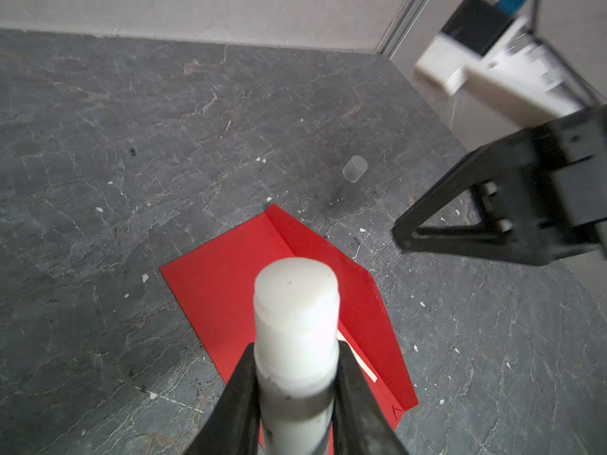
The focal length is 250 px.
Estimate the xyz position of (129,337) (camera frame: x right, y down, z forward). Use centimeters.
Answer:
(-12.6, 7.4, 18.4)

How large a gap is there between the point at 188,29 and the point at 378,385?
496mm

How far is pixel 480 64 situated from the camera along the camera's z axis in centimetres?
14.6

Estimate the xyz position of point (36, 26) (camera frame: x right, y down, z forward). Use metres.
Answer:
(-0.298, -0.209, 0.266)

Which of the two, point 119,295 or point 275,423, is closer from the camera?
point 275,423

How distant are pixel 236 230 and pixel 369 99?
37.7 cm

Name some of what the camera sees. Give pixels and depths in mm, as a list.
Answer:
- glue stick [296,299]: 63 mm

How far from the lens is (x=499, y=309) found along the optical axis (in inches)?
13.99

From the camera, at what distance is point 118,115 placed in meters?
0.257

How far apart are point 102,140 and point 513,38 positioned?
330 millimetres

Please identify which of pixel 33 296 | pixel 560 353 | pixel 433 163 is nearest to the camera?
pixel 33 296

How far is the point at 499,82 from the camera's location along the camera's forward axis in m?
0.143

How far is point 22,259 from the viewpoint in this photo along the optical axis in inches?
7.02

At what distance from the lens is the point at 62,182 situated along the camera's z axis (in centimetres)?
20.9

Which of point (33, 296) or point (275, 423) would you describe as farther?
point (33, 296)

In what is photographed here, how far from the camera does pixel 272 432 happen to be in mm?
77

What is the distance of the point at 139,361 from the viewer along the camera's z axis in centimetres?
18.1

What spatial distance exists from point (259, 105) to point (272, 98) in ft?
0.100
